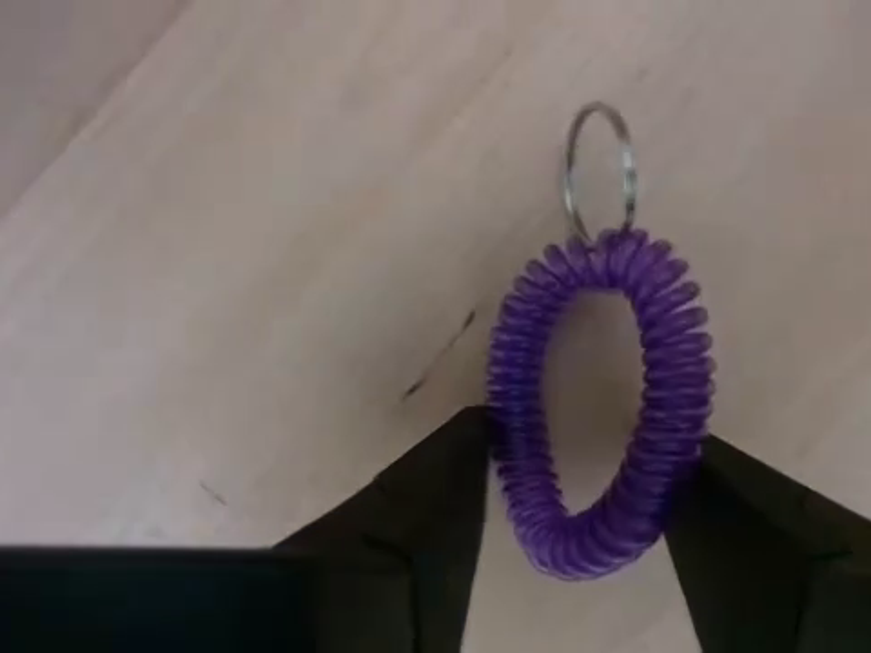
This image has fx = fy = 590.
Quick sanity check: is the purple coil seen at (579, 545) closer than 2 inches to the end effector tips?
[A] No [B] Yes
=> B
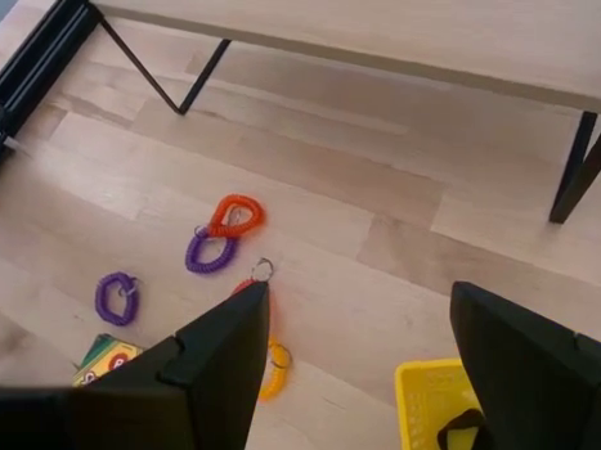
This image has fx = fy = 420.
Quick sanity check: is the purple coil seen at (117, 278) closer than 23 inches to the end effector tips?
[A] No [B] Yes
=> B
